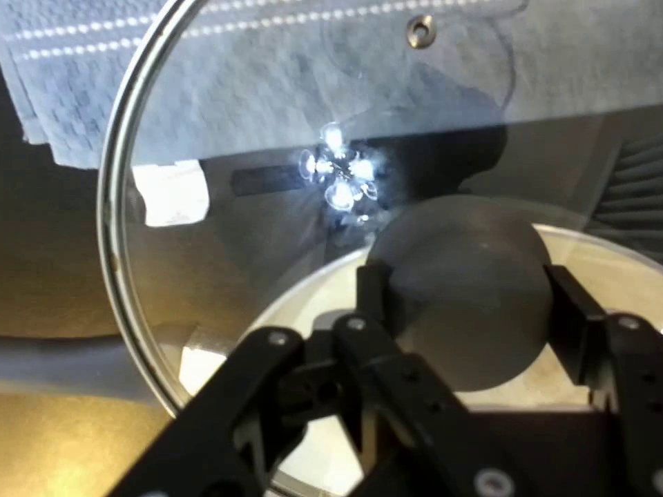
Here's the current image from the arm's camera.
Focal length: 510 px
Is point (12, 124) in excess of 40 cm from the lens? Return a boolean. false
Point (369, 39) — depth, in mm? Roughly 234 mm from the viewpoint.
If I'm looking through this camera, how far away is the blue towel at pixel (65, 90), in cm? The depth is 25.8 cm.
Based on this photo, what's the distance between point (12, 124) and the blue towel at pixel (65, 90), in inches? Looks like 1.5 in.
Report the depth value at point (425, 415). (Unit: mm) I'd say 84 mm.
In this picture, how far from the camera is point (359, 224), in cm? 27.4 cm, roughly.
